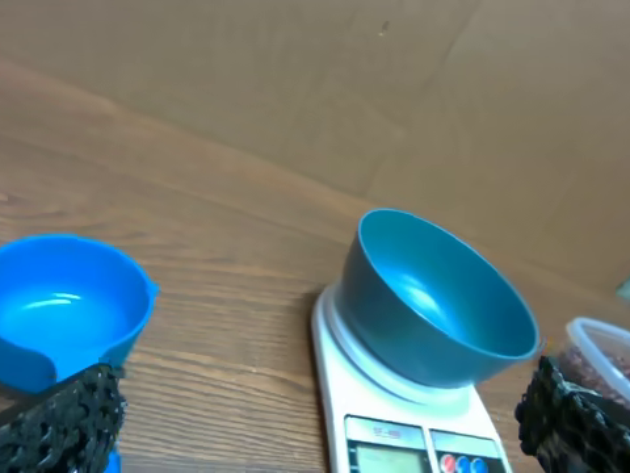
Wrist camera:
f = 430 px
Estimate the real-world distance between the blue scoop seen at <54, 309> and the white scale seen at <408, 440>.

249 millimetres

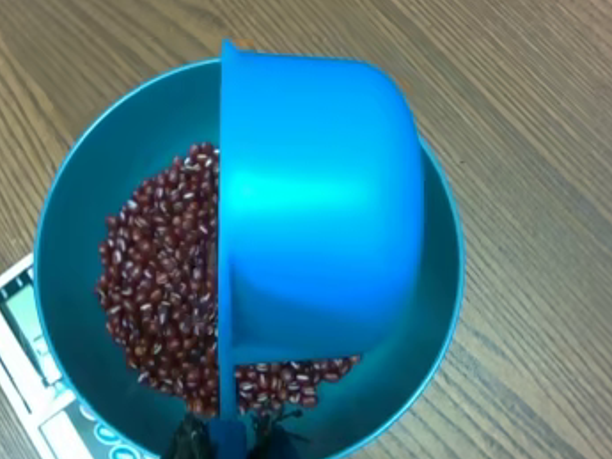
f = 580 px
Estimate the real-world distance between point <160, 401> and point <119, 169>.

106 millimetres

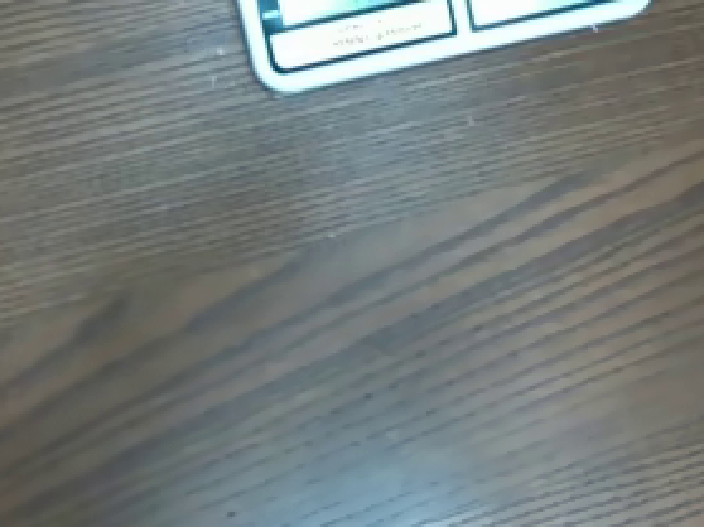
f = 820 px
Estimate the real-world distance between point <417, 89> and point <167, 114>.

95 millimetres

